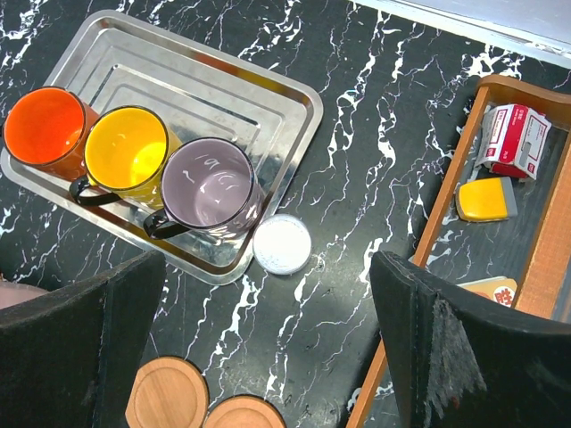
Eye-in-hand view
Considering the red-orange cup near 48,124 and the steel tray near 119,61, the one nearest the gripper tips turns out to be the red-orange cup.
